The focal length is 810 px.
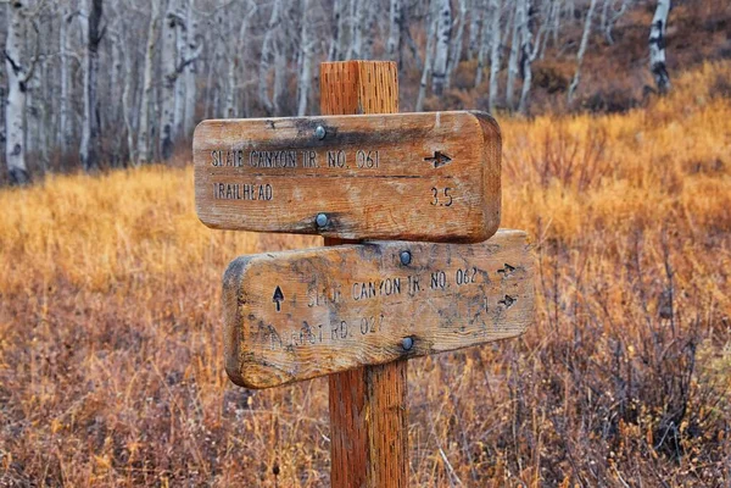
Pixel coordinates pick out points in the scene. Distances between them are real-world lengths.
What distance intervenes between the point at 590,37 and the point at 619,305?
29.0 m

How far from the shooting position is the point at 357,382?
1.76 meters

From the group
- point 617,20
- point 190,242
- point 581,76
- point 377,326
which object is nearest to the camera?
point 377,326

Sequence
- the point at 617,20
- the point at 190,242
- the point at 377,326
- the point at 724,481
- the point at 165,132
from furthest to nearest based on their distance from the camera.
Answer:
the point at 617,20 → the point at 165,132 → the point at 190,242 → the point at 724,481 → the point at 377,326

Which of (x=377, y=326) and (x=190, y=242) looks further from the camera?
(x=190, y=242)

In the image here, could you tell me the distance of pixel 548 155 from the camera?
7.90 m

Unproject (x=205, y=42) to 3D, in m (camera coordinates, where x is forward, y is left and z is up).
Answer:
(38.03, 7.51, 9.46)

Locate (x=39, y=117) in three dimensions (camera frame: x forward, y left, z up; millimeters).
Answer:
(30406, 12220, 4728)

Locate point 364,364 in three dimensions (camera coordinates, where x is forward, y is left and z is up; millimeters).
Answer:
(1603, 1, -237)

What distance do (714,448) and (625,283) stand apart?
58.1 inches

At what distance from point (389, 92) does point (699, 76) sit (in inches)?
640

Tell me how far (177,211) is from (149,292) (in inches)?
137

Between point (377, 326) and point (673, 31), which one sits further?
point (673, 31)

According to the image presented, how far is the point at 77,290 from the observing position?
5504mm

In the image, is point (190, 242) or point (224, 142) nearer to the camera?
point (224, 142)

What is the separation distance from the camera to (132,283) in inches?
219

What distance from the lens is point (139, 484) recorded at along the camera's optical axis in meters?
2.86

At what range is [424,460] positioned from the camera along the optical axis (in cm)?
299

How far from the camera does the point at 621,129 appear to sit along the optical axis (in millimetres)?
11719

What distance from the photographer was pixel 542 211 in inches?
252

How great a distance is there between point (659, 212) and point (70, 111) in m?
27.3

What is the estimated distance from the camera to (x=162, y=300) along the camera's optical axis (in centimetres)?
489

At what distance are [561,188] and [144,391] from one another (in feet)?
14.7
